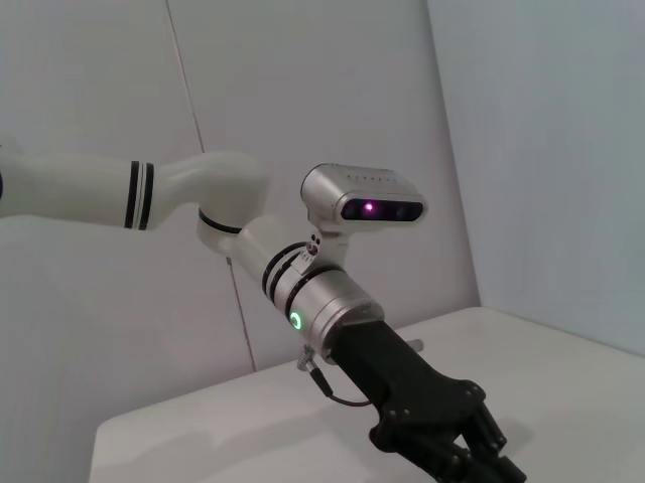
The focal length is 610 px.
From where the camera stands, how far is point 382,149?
37.58 inches

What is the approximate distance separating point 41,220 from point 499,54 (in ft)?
2.088

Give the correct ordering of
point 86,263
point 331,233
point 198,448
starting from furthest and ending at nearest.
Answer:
point 86,263
point 198,448
point 331,233

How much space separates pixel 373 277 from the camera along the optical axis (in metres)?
0.971

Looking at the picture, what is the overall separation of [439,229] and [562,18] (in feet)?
1.303

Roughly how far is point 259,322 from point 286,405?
0.572 feet

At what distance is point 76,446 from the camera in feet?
2.757

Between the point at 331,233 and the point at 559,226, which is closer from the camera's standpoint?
the point at 331,233

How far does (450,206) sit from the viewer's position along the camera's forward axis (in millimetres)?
1008

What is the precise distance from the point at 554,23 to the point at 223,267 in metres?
0.532

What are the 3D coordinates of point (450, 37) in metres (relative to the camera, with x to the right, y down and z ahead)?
(0.181, -0.306, 0.913)

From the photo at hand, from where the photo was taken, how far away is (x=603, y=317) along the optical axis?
0.744 metres

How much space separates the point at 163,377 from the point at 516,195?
0.558m

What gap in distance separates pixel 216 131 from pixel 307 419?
0.415 meters

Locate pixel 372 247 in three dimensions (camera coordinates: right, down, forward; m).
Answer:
(0.068, 0.007, 0.966)

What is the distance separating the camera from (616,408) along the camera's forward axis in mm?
605

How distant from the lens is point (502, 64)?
32.01 inches

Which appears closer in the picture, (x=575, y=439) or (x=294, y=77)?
(x=575, y=439)

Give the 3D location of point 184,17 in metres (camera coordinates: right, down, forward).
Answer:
(-0.196, -0.306, 0.834)

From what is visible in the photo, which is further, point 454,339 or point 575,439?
point 454,339

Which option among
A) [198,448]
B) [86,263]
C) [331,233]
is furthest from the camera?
[86,263]

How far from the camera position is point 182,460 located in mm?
665

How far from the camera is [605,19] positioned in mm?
637
